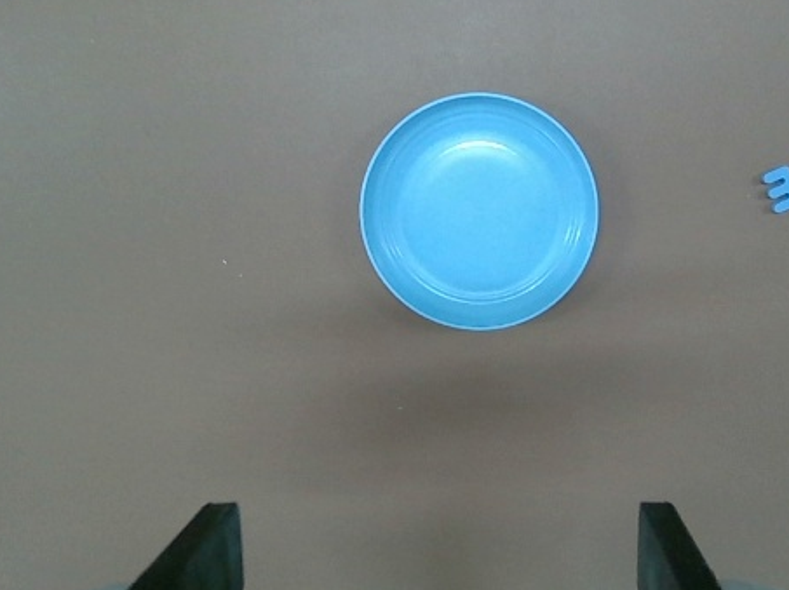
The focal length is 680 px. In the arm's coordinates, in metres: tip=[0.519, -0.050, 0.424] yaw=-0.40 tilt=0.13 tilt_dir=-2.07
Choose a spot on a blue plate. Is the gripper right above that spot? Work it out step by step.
Blue plate: pixel (481, 199)
Where the gripper would land: (478, 230)
Offset right in the image ≈ 0.003 m
Offset up in the image ≈ 0.027 m
Image right, in the arm's axes = (cos(yaw), sin(yaw)) = (cos(-0.40), sin(-0.40)) = (0.921, -0.389)
Image up, in the arm's axes = (-sin(yaw), cos(yaw)) = (0.389, 0.921)
Move = offset right × image right + offset up × image up = 0.003 × (0.921, -0.389) + 0.027 × (0.389, 0.921) = (0.013, 0.024) m
Goal = tip + move = (0.519, -0.050) + (0.013, 0.024) = (0.532, -0.026) m
Distance to move = √(0.013² + 0.024²) = 0.027 m
Lined up (within 0.02 m)? 0.027 ≥ 0.02, so no
